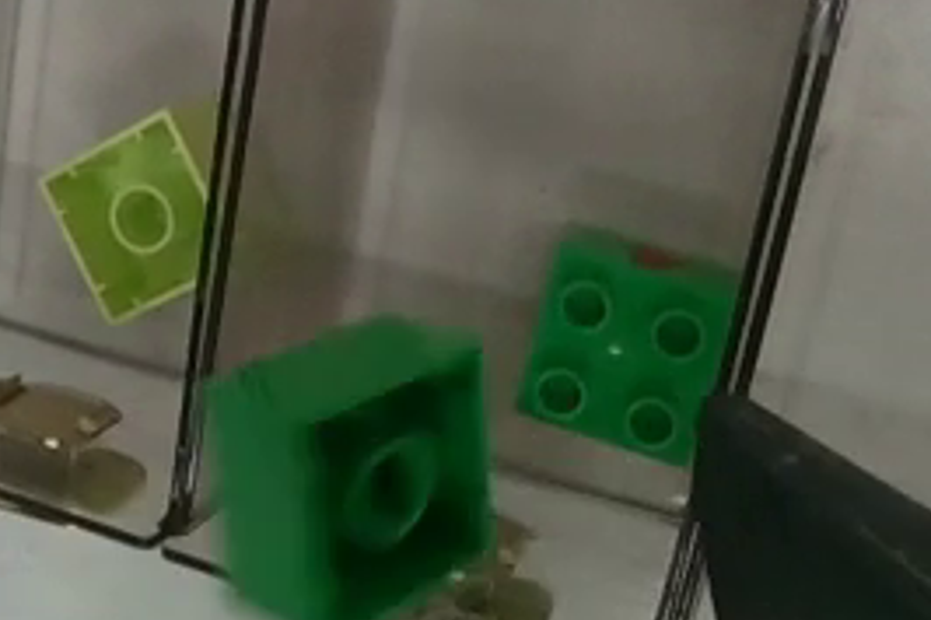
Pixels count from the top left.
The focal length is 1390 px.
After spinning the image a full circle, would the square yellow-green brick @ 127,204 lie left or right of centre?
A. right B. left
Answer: B
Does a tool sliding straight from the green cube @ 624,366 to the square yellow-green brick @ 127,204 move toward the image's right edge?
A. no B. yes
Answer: A
